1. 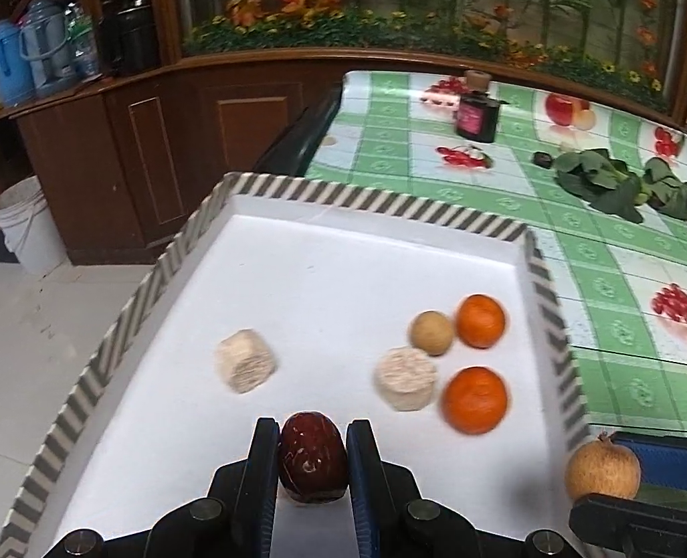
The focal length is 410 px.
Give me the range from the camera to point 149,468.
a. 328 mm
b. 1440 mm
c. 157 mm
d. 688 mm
c.
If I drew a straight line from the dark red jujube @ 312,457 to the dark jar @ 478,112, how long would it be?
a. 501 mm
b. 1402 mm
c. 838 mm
a.
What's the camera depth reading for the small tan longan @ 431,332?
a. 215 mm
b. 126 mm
a.
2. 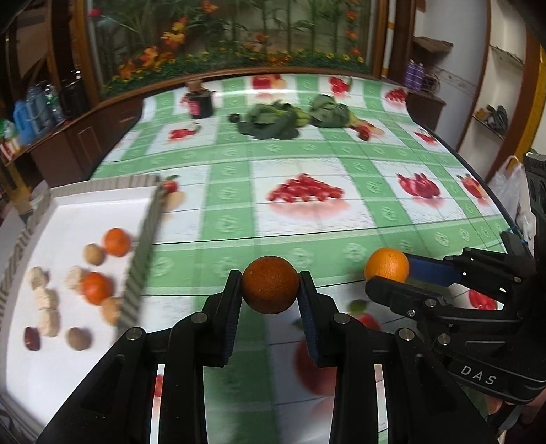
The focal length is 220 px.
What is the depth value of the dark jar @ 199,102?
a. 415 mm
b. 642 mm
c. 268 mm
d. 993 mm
a.
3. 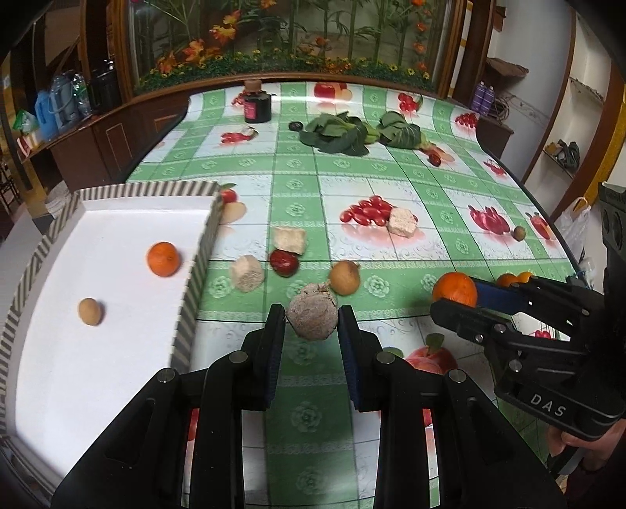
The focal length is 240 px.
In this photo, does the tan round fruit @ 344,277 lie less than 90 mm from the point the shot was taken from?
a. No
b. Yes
a.
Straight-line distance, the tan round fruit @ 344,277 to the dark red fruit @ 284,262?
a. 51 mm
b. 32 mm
a.
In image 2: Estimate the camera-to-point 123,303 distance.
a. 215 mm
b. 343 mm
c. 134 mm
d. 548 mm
c.
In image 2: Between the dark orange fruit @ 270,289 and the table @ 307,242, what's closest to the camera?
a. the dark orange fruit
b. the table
a.
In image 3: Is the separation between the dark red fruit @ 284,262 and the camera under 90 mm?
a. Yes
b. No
b.
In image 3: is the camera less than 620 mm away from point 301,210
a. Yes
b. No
a.
